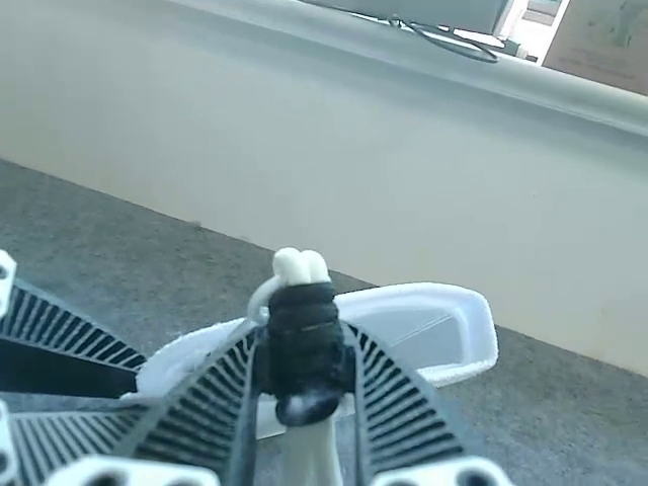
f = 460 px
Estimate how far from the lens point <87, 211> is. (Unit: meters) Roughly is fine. Its depth is about 0.54m.
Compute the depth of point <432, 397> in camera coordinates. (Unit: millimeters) The camera is 94mm from point <432, 397>.
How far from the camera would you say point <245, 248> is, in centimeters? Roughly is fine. 55cm or so.
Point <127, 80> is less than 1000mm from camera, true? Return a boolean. True
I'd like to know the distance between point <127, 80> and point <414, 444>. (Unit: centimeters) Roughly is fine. roughly 54cm
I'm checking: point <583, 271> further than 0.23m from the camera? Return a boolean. True
